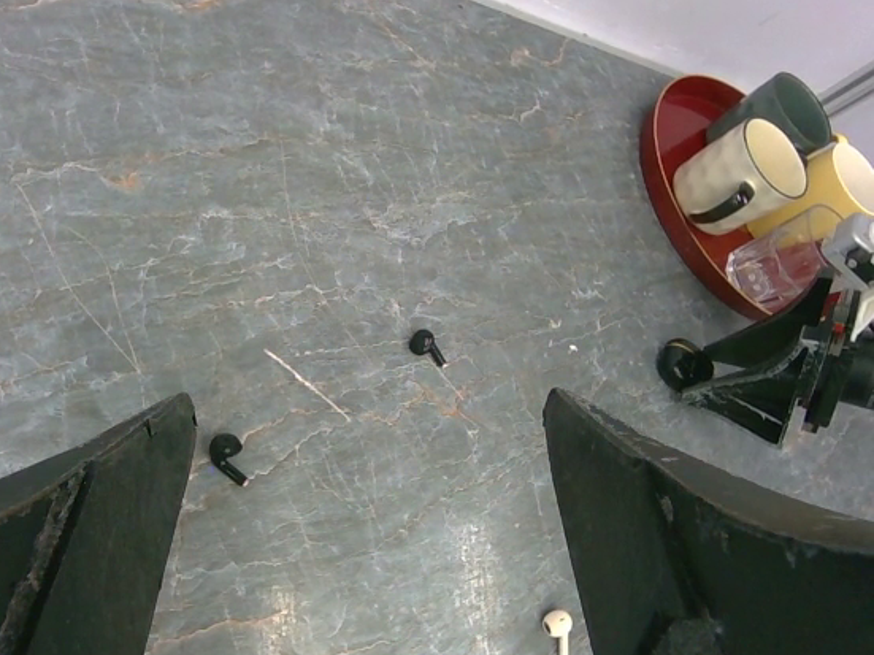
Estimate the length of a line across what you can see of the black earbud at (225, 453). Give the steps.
True size ≈ 2.5 cm
Edges: (222, 433), (230, 477)
Size in the image = √((230 − 222)² + (477 − 433)²) = 45 px
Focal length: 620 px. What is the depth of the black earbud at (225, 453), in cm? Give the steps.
Depth = focal length × true size ÷ size in the image = 620 × 2.5 ÷ 45 = 34.4 cm
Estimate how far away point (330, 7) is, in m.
0.506
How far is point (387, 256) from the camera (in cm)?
44.8
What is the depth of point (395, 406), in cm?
41.0
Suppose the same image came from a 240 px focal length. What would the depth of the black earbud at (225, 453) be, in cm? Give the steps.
Depth = focal length × true size ÷ size in the image = 240 × 2.5 ÷ 45 = 13.3 cm
